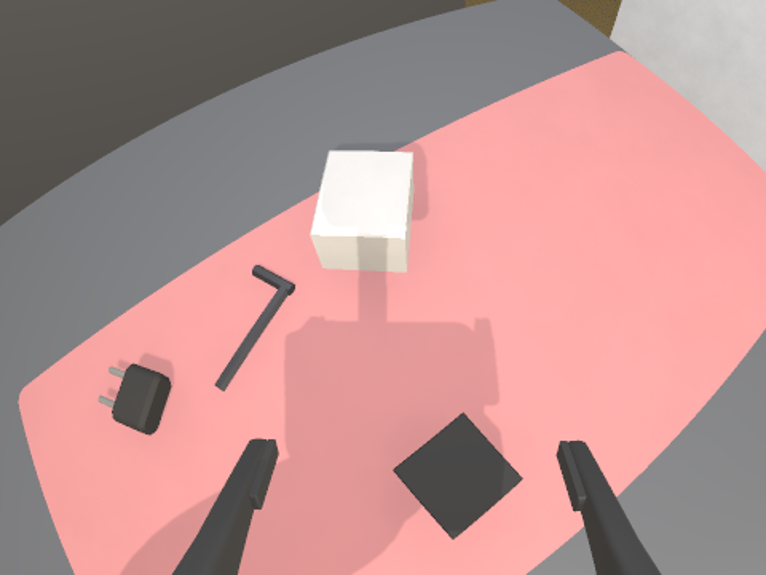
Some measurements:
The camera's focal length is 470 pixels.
What is the two-direction offset between the gripper axis and the cube at pixel (458,475)?
17 millimeters right / 58 millimeters down
Tell me whether the hex key at pixel (259,325) is left or right of the end effector.
left
What move in the gripper's own frame would carry the fingertips to the block at pixel (364,211)?
29 millimeters left / 25 millimeters up / 147 millimeters forward
Must the jaws be moved left so they line up with the charger at pixel (139,398)? True or false?
true
For alignment with the surface at (225,390), is a left correction of the hand required? True or false?
true
teleop check: sideways distance from claw to the surface at (229,208)?
130 millimeters left
